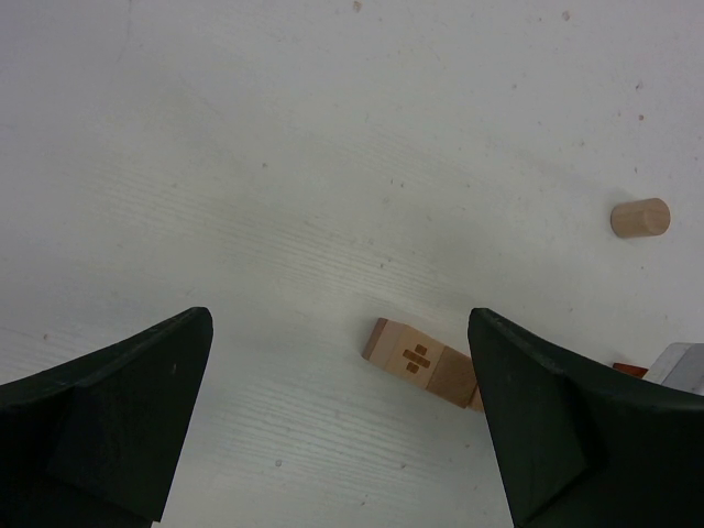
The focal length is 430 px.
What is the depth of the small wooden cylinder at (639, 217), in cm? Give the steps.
True size ≈ 2.9 cm
Opposite edges: (638, 200), (642, 236)
Size in the image = √((642 − 638)² + (236 − 200)²) = 36 px
Distance = focal length × true size / size in the image = 430 × 2.9 / 36 = 34.6 cm
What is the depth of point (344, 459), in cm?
28.3
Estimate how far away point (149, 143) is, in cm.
25.5
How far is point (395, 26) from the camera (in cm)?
30.6
